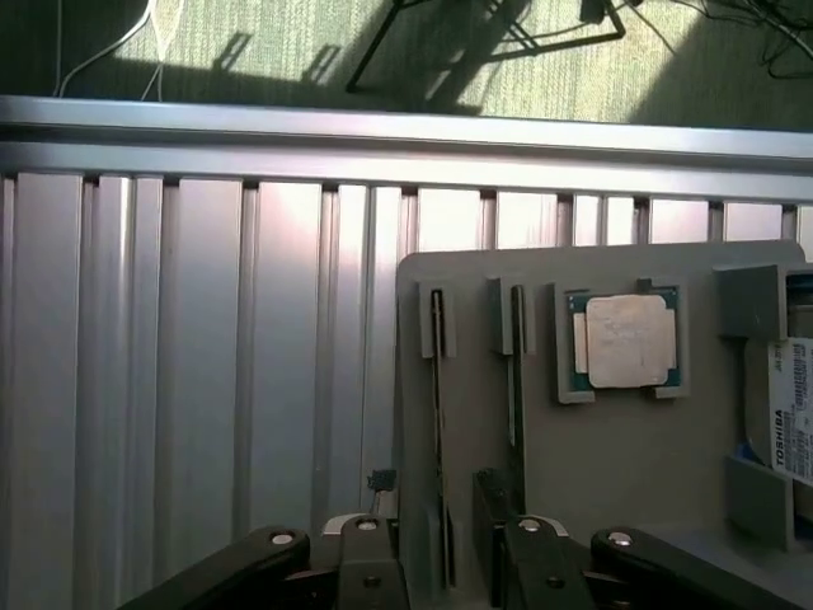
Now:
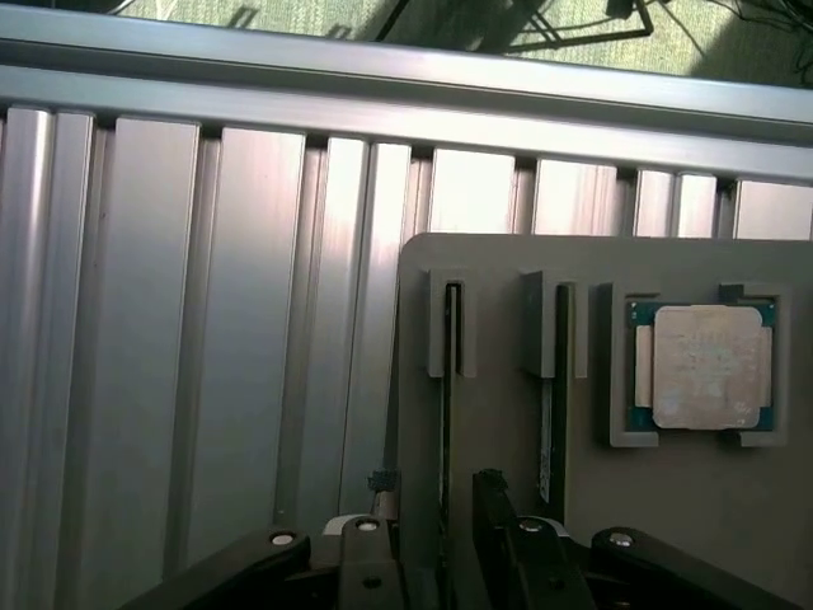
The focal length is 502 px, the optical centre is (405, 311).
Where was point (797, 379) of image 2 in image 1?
[699, 346]
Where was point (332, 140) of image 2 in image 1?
[341, 186]
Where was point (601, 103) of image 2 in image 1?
[542, 147]
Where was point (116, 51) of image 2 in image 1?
[177, 130]
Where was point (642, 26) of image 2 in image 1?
[614, 29]
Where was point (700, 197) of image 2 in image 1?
[622, 213]
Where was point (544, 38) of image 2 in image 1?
[522, 46]
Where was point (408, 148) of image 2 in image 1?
[399, 188]
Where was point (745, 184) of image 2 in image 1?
[655, 202]
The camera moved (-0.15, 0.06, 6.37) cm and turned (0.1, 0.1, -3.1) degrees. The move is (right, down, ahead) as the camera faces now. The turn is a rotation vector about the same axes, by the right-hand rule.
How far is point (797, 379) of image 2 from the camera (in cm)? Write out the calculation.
Match in image 1: (699, 346)
Lens distortion: small
Corrected for the turn = (699, 346) rotated by (-0.1, -0.1, 3.1) degrees = (696, 363)
Disparity in x = 696 - 797 = -101 px
Pixels from centre = 696 - 405 = 291 px
Depth = (focal length * move right - pixels from centre * move ahead) / disparity = (502 * (-0.15) - 291 * 6.37) / (-101) = (-75.3 - 1853.67) / (-101) = -1928.97 / (-101) = 19.1 cm
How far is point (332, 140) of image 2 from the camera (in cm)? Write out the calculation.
Match in image 1: (341, 186)
Lens distortion: small
Corrected for the turn = (341, 186) rotated by (-0.1, -0.1, 3.1) degrees = (347, 184)
Disparity in y = 184 - 140 = 44 px
Pixels from centre = 184 - 311 = -127 px
Depth = (focal length * move down - pixels from centre * move ahead) / disparity = (502 * 0.06 - (-127) * 6.37) / 44 = (30.12 - (-808.99)) / 44 = 839.11 / 44 = 19.1 cm
